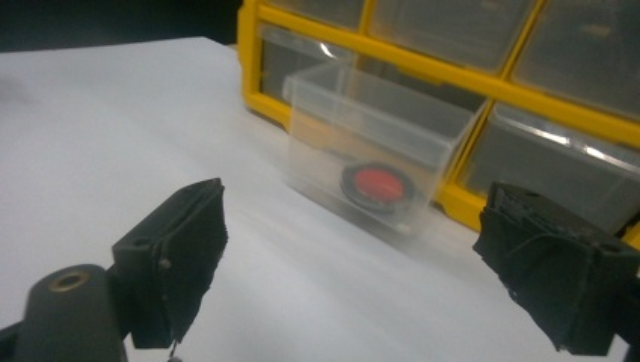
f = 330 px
is the organiser at (376, 133) over 7 cm wide
Return a boolean.
Answer:
True
How far back from the lens is the organiser at (376, 133)? Report lengths in centimetres.
Answer:
It's 19.9 cm away.
How far is the organizer at (535, 79) from me, looking through this camera? Report lengths in centimetres.
Answer:
I'd say 22.6 cm.
At what distance from the camera does the red disc appear? Report lengths in centimetres.
Answer:
22.7 cm or so.
What's the end-to-end length of the red disc? Report lengths in centimetres.
Answer:
3.4 cm, roughly.
